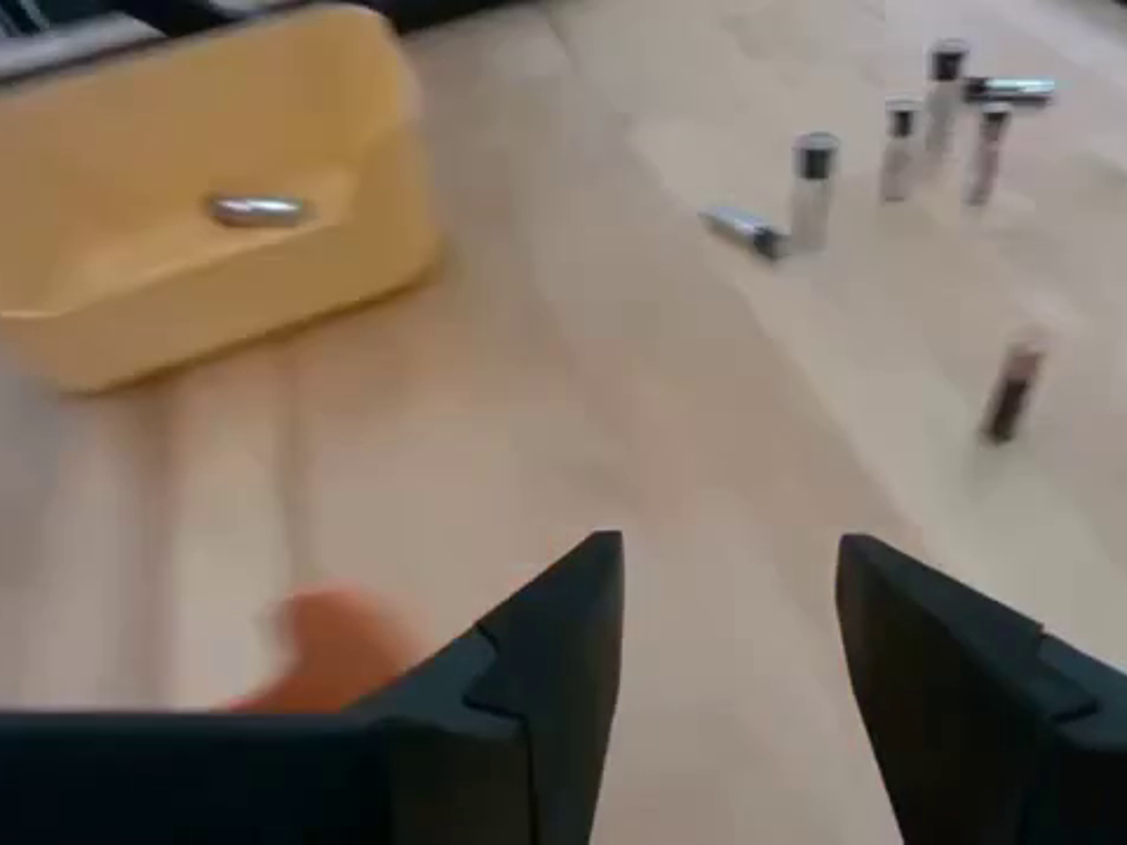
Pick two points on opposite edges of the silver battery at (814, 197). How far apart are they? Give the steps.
Real size ~ 5.1 cm
Endpoints: (811, 251), (818, 131)
Size in the image = sqrt((818 - 811)**2 + (251 - 131)**2) = 120 px
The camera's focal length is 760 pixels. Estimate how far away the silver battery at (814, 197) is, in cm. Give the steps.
Depth = focal length * real size / size in the image = 760 * 5.1 / 120 = 32.3 cm
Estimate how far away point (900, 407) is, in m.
0.27
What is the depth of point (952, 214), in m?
0.34
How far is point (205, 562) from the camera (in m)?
0.26
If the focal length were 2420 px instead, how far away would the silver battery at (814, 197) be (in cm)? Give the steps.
Depth = focal length * real size / size in the image = 2420 * 5.1 / 120 = 102.8 cm
